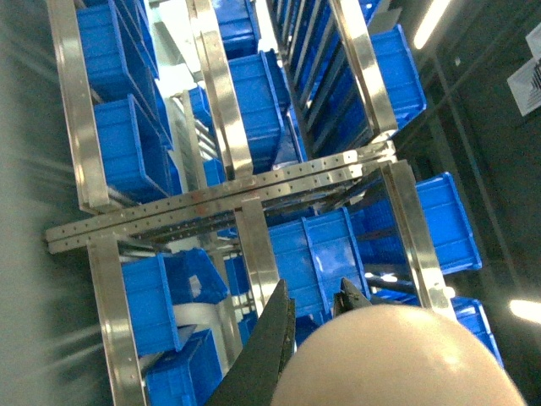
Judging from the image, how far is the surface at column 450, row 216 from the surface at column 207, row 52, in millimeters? 1116 millimeters
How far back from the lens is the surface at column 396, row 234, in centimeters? 131.2 centimeters
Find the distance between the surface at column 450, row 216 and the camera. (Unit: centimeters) 123.2 centimeters
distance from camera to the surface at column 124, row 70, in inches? 54.1 inches
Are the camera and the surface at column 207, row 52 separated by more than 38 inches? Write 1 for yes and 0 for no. 1
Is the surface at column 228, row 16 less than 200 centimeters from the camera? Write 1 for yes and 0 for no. 1
